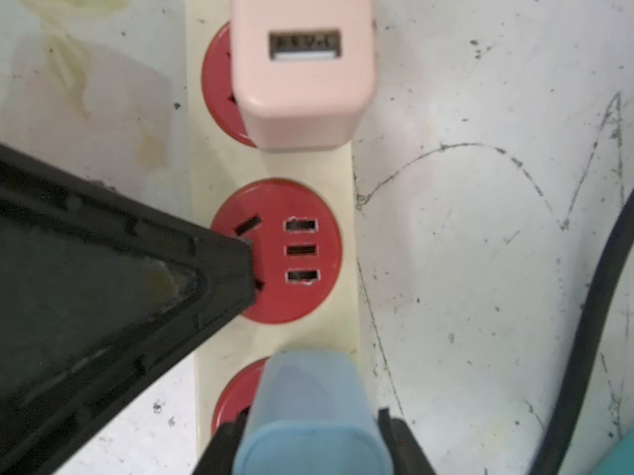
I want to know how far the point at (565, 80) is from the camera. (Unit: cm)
Approximately 15.4 centimeters
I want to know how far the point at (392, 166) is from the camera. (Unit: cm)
Approximately 15.1 centimeters
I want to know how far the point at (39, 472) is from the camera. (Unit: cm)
Approximately 7.4 centimeters
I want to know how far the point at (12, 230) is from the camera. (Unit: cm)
Approximately 7.5 centimeters
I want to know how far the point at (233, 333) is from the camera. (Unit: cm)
Approximately 12.1 centimeters
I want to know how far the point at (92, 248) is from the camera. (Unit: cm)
Approximately 8.8 centimeters
